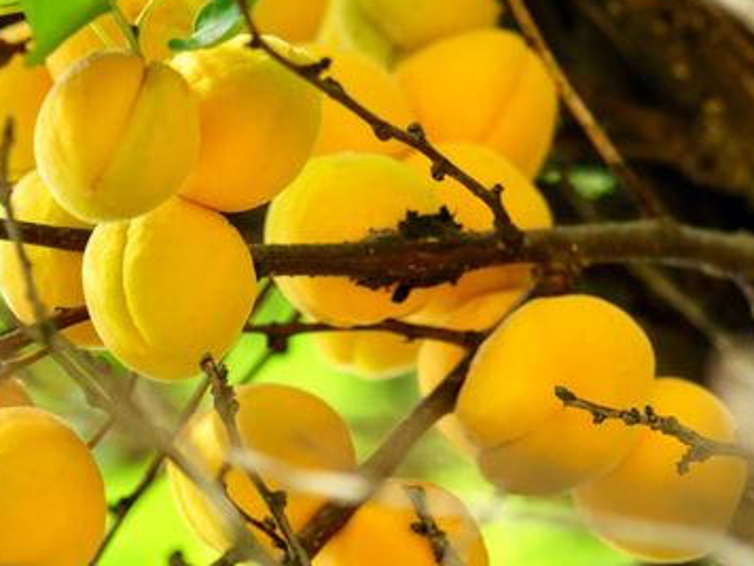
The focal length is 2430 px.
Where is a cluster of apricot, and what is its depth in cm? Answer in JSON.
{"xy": [591, 444], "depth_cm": 57.3}
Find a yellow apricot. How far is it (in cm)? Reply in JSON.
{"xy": [532, 403], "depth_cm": 56.7}
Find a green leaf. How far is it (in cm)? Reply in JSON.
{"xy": [219, 18], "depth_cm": 50.6}
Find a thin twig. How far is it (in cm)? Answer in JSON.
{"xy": [265, 492], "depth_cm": 49.3}
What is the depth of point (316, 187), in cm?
57.0
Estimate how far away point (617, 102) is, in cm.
74.2
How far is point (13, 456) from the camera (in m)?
0.52
